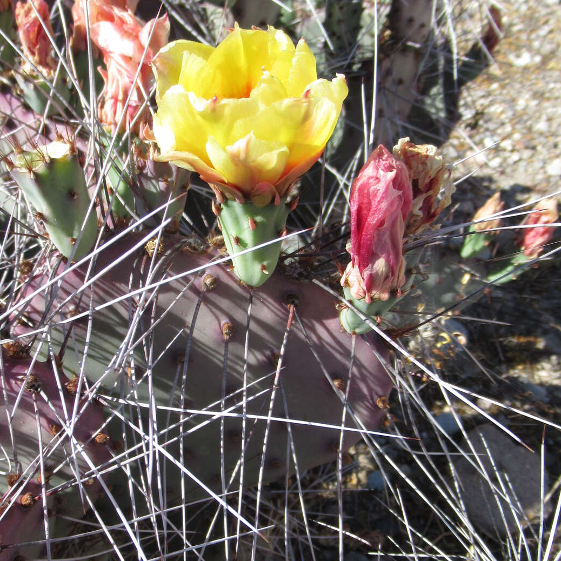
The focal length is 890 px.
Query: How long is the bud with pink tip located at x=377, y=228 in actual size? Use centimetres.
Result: 4.7
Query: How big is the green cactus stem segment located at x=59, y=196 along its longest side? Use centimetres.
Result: 3.9
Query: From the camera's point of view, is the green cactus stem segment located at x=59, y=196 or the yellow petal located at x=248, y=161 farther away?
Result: green cactus stem segment
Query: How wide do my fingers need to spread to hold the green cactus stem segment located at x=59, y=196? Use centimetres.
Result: 1.9
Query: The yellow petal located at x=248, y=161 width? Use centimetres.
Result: 2.1
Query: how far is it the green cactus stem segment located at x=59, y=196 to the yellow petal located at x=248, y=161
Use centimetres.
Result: 8.2
